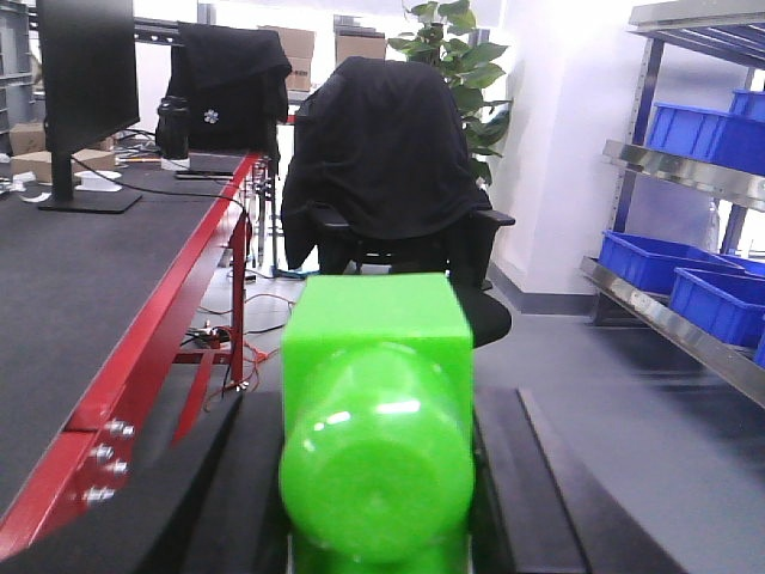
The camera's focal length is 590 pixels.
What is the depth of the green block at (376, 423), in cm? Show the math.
True size ≈ 2.9 cm
Opposite edges: (283, 423), (473, 423)
Size in pixels = 473 - 283 = 190 px
Depth = focal length × true size / size in pixels = 590 × 2.9 / 190 = 9.0 cm
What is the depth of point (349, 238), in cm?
185.6
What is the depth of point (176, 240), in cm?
115.2
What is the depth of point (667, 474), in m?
1.802
